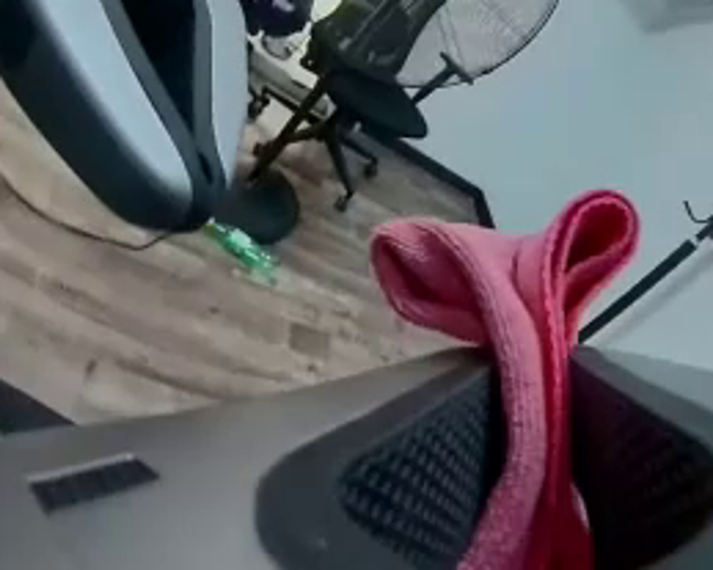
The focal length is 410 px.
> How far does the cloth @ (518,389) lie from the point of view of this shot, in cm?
9.9
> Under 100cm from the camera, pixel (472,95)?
no
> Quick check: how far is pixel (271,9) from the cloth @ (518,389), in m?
1.827
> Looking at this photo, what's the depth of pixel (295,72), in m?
2.200
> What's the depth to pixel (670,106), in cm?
149.8
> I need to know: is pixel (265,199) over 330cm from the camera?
no
